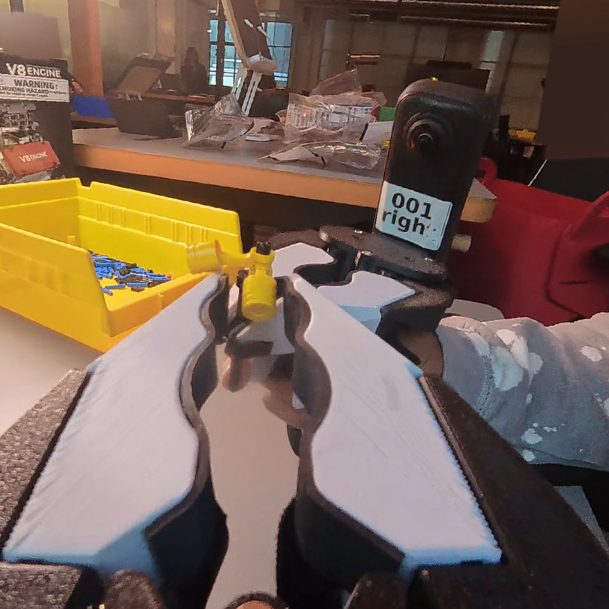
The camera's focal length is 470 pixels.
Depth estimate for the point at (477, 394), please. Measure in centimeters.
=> 32.7 cm
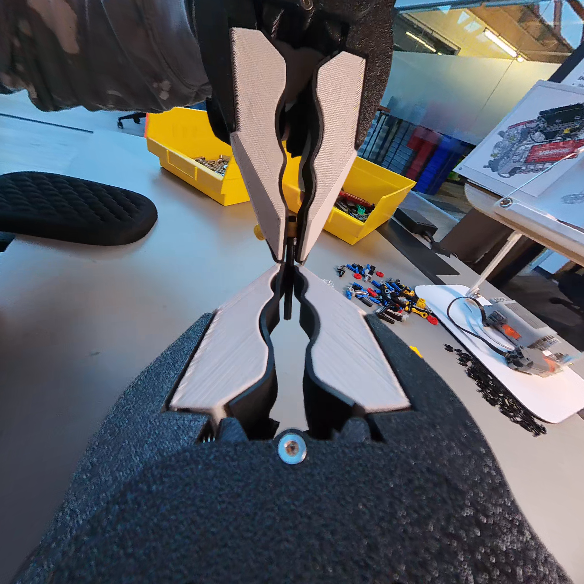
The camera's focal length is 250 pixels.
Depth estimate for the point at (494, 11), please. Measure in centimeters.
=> 340.5 cm
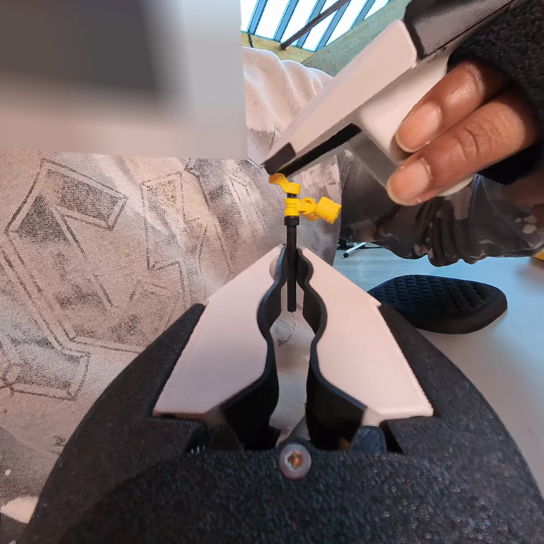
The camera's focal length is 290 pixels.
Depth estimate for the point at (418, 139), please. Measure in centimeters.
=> 9.8 cm
